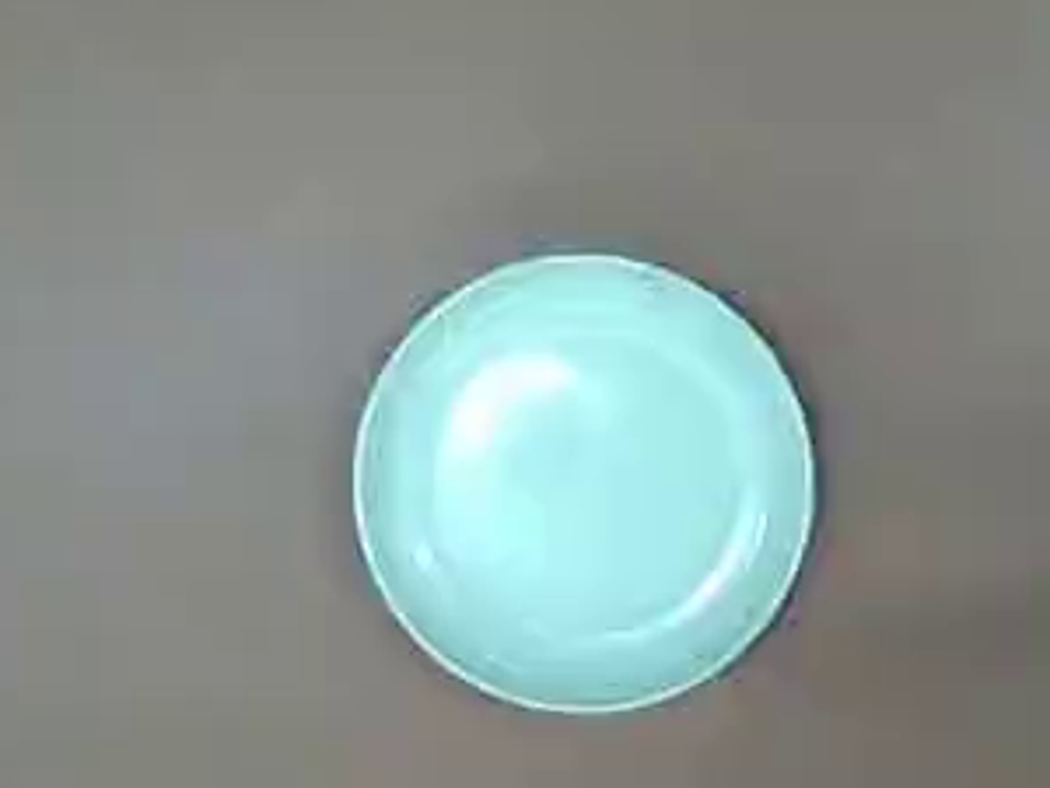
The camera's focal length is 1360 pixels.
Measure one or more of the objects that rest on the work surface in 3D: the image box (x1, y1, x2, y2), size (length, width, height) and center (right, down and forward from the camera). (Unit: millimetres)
light green plate: [354, 256, 816, 714]; [196, 195, 20]; [27, 41, 604] mm

